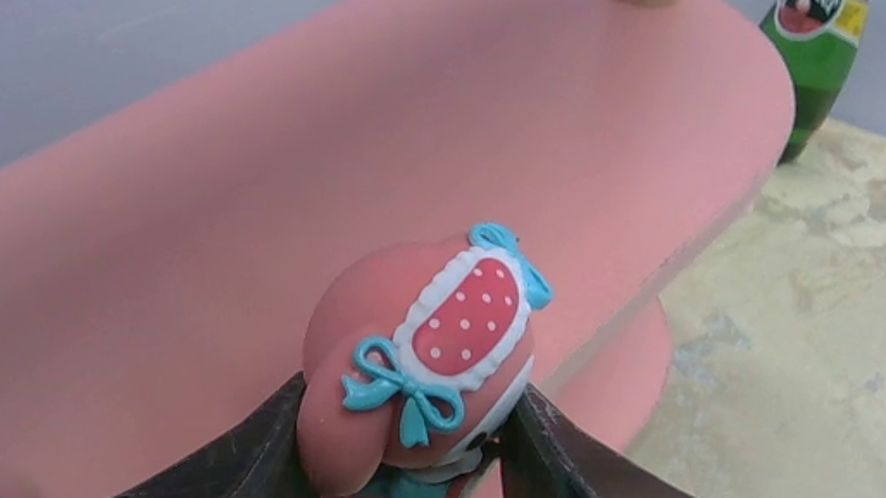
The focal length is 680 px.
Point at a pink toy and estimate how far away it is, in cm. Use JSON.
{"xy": [421, 340], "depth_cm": 11.1}
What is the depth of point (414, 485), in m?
0.12
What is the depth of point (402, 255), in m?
0.12
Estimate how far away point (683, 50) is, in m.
0.25
